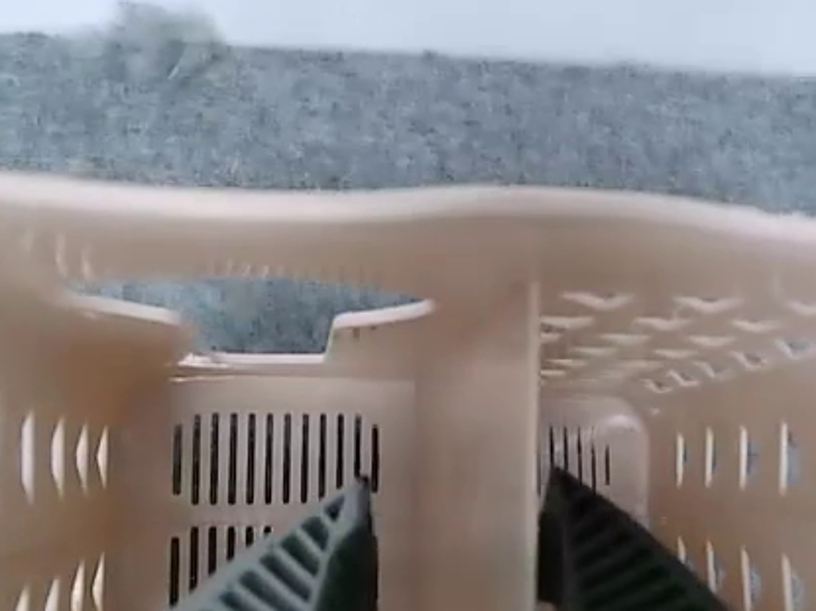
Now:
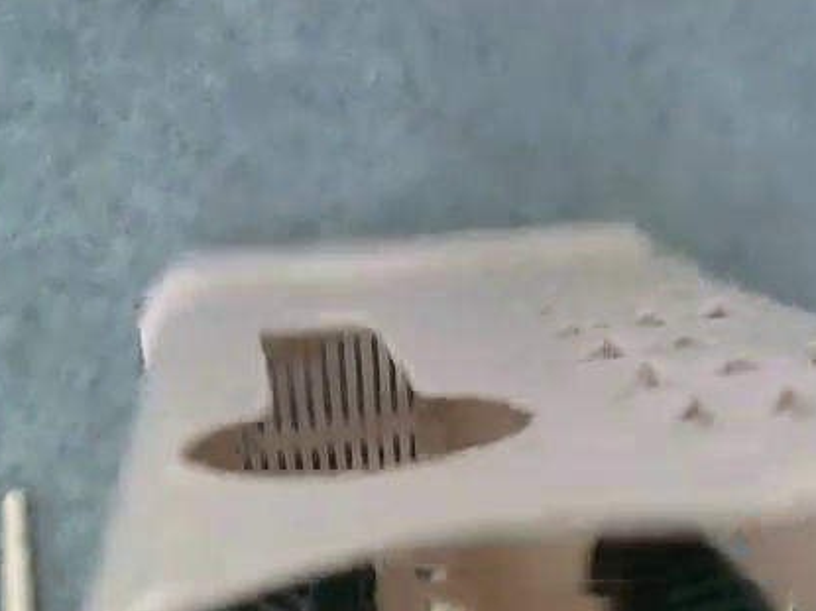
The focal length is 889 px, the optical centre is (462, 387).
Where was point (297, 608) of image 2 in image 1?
on the gripper
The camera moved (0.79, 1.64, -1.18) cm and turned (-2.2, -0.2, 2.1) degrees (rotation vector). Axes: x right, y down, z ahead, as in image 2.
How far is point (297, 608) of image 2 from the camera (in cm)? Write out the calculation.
Match in image 1: it moves with the camera, so can't triangulate
Depth by eye ≈ 10.4 cm
